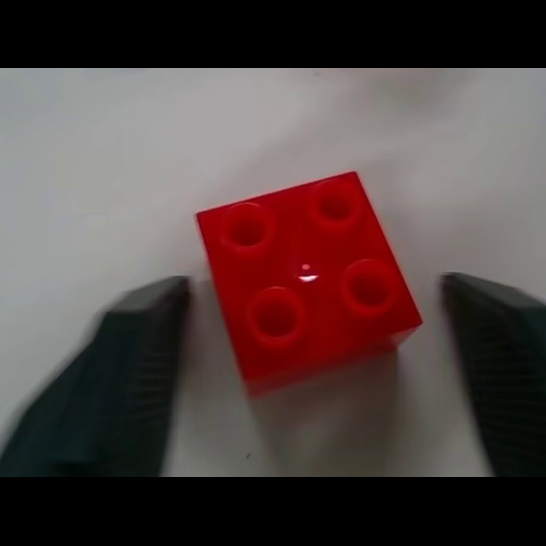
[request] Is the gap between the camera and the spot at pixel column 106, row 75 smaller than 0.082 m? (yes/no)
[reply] No.
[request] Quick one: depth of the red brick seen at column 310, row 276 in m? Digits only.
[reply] 0.088
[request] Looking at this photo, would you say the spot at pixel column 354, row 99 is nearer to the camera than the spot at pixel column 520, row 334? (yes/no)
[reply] No.
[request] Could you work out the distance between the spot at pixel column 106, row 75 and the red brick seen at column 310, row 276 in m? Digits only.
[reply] 0.083
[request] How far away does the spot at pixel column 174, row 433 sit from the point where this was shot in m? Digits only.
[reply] 0.097
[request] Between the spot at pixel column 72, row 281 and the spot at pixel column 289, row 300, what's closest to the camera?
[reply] spot at pixel column 289, row 300
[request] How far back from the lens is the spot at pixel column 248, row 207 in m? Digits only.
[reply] 0.091
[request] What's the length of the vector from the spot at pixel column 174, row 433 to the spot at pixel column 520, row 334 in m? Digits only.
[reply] 0.063
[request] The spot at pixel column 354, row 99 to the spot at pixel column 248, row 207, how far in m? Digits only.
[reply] 0.054
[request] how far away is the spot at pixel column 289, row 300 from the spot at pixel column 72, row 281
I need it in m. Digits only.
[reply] 0.051
